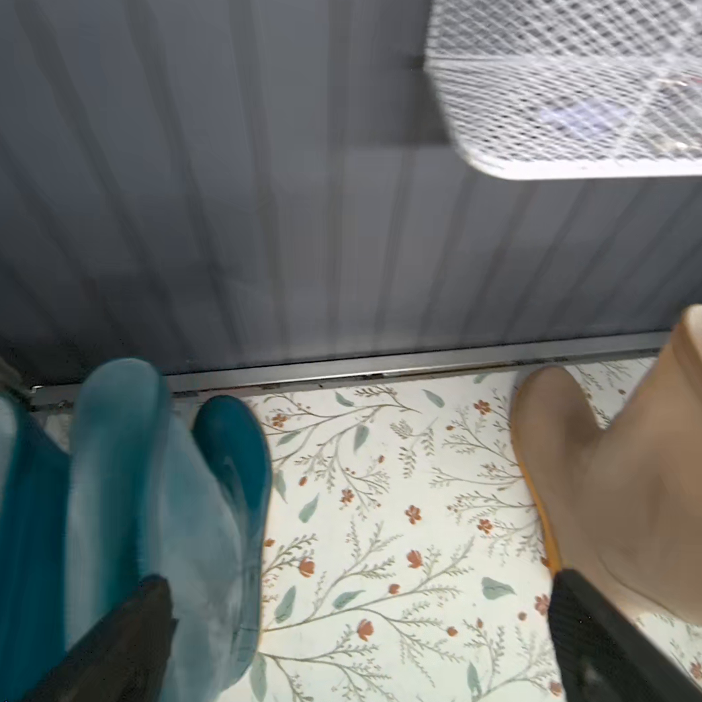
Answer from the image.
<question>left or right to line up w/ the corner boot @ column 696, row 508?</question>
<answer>Right.</answer>
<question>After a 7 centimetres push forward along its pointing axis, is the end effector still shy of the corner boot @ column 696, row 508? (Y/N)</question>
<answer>Y.</answer>
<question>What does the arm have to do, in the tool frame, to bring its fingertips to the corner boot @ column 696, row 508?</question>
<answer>Right: 20.5 centimetres, down: 12.1 centimetres and forward: 13.7 centimetres.</answer>
